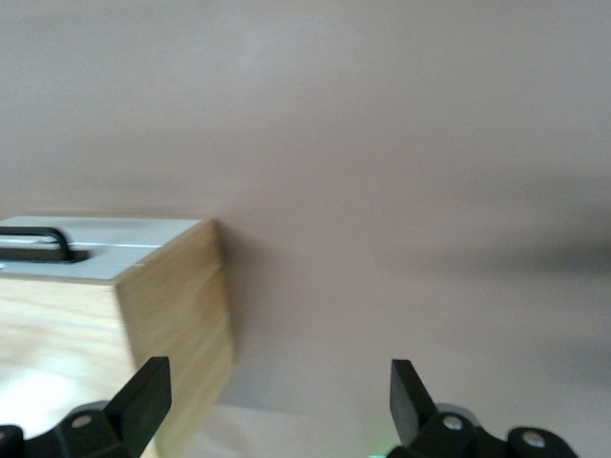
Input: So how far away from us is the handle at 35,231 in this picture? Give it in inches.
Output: 16.0 inches
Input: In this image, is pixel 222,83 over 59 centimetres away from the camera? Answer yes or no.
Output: No
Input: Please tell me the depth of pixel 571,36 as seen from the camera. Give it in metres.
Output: 0.364 metres
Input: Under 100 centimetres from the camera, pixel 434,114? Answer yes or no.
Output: Yes
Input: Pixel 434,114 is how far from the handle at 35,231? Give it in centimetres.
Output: 45.7 centimetres
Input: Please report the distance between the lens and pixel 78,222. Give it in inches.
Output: 21.7 inches
